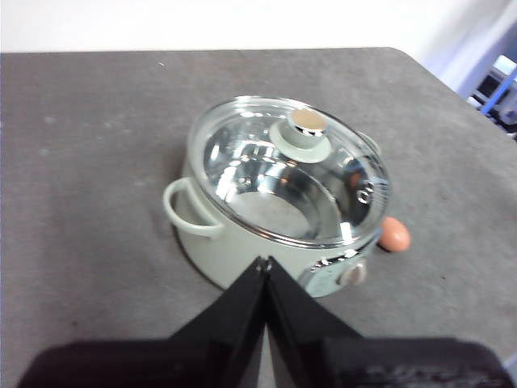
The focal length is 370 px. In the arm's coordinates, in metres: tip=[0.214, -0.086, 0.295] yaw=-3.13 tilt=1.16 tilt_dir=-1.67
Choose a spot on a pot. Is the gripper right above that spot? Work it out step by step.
Pot: at (243, 243)
Spot straight below the gripper: below the image
Gap right in the image ≈ 0.020 m
Gap up in the image ≈ 0.142 m
Image right, in the arm's axes = (cos(yaw), sin(yaw)) = (cos(-3.13), sin(-3.13)) = (-1.000, -0.012)
Image up, in the arm's axes = (-sin(yaw), cos(yaw)) = (0.012, -1.000)
Move = gap right × image right + gap up × image up = 0.020 × (-1.000, -0.012) + 0.142 × (0.012, -1.000) = (-0.018, -0.142) m
Target = tip + move = (0.214, -0.086) + (-0.018, -0.142) = (0.196, -0.228) m
Distance to move = √((-0.018)² + (-0.142)²) = 0.143 m
Lined up (within 0.02 m)? 0.143 ≥ 0.02, so no
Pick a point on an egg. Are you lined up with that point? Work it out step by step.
Egg: at (395, 234)
Spot straight below the gripper: below the image
Gap right in the image ≈ 0.250 m
Gap up in the image ≈ 0.256 m
Image right, in the arm's axes = (cos(yaw), sin(yaw)) = (cos(-3.13), sin(-3.13)) = (-1.000, -0.012)
Image up, in the arm's axes = (-sin(yaw), cos(yaw)) = (0.012, -1.000)
Move = gap right × image right + gap up × image up = 0.250 × (-1.000, -0.012) + 0.256 × (0.012, -1.000) = (-0.247, -0.259) m
Target = tip + move = (0.214, -0.086) + (-0.247, -0.259) = (-0.033, -0.345) m
Distance to move = √((-0.247)² + (-0.259)²) = 0.358 m
Lined up (within 0.02 m)? 0.358 ≥ 0.02, so no
